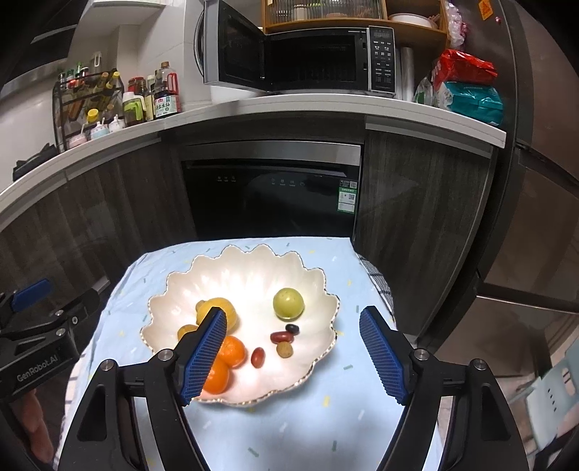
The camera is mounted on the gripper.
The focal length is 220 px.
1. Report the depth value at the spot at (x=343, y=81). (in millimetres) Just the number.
538
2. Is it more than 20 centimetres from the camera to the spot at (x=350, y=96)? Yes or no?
Yes.
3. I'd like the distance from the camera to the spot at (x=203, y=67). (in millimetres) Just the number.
332
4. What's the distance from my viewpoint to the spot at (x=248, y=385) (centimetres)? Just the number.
24.8
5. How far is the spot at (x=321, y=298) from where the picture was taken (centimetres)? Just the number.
32.0
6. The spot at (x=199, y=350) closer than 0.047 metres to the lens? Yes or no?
No.
